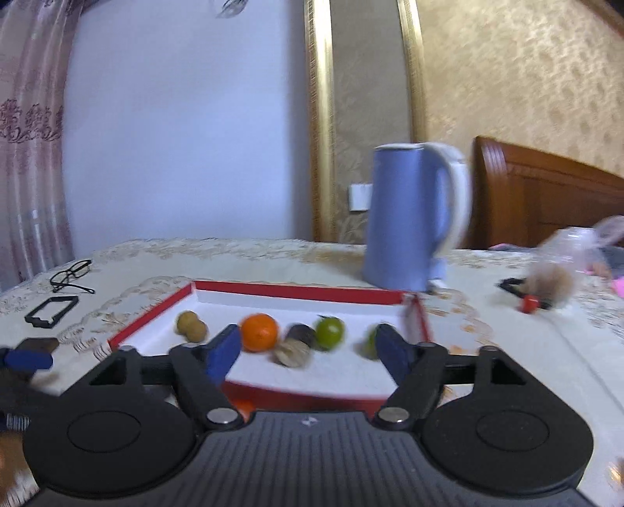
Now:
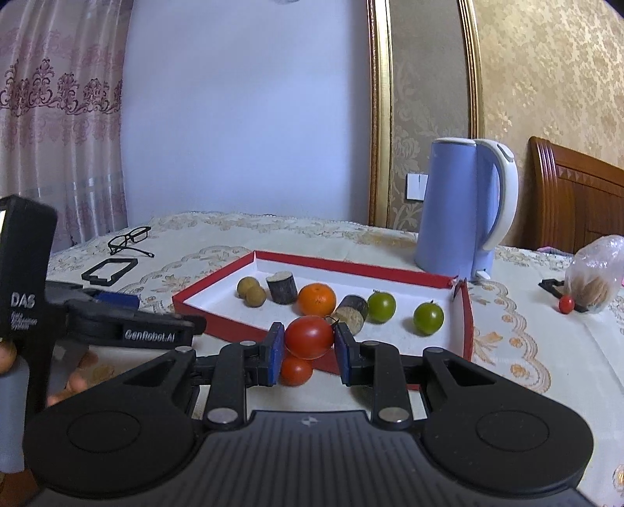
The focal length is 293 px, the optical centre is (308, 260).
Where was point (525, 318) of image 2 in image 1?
[488, 325]
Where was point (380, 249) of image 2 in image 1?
[326, 267]
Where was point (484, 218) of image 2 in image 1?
[434, 224]
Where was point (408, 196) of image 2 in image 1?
[352, 207]
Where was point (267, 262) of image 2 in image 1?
[207, 292]
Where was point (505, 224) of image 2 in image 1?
[456, 227]
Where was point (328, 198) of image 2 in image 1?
[271, 217]
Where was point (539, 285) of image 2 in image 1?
[498, 286]
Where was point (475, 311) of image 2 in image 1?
[433, 324]
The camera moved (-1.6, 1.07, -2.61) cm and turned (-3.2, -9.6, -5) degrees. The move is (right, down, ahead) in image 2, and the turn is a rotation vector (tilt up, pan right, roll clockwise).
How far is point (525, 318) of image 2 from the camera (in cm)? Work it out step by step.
In image 1: (488, 325)
Lens distortion: too large to triangulate
Estimated depth ~ 31.0 cm
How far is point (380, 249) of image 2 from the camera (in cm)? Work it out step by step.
In image 1: (326, 267)
Lens distortion: small
With the camera's turn undone = (326, 267) rotated by (3.2, 9.6, 5) degrees = (376, 254)
Shift in y = 254 - 249 = 5 px, too small to triangulate
Estimated depth ~ 58.8 cm
